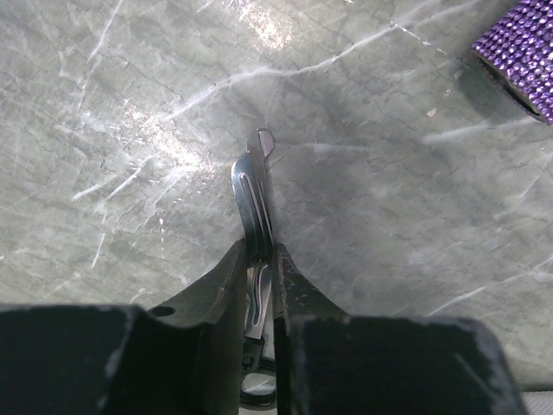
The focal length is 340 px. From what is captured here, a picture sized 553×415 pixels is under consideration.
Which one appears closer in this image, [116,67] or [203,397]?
[203,397]

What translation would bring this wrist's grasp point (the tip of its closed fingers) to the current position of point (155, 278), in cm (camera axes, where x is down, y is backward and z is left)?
(1.5, -1.1, 5.1)

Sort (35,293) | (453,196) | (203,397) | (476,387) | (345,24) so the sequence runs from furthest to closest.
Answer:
(35,293) → (453,196) → (345,24) → (203,397) → (476,387)

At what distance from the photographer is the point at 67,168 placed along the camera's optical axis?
0.142 metres

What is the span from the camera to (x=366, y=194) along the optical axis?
0.470 ft

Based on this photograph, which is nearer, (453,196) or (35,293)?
(453,196)

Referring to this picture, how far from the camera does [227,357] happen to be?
85 millimetres

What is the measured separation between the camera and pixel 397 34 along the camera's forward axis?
0.122 metres

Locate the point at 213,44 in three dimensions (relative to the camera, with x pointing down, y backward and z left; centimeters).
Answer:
(-6.1, -12.4, 2.3)

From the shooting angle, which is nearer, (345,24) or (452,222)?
(345,24)

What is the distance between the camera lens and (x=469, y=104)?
0.129 meters

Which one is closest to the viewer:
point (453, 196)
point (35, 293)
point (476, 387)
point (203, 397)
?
point (476, 387)

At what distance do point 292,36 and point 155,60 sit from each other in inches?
2.06

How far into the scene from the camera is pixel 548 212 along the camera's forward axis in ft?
0.472

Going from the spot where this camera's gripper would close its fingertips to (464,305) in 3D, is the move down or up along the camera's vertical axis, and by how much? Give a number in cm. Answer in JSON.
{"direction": "down", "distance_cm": 2.8}

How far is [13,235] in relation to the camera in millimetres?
154

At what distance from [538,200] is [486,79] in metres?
0.058

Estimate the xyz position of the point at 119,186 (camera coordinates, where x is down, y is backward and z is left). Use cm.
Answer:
(-1.0, -14.4, 6.7)

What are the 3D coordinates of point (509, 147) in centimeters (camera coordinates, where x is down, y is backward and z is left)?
(-2.5, -13.5, -9.4)

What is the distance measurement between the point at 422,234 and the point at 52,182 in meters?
0.163

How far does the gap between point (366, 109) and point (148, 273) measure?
0.397 feet

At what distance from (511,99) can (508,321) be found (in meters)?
0.106

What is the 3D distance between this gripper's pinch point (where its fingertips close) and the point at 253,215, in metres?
0.016

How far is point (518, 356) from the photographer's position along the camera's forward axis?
171 millimetres

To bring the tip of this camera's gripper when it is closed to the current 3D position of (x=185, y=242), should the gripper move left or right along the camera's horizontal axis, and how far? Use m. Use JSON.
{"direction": "left", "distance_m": 0.035}

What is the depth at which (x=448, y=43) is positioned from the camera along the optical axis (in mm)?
122

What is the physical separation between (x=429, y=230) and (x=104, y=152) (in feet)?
0.468
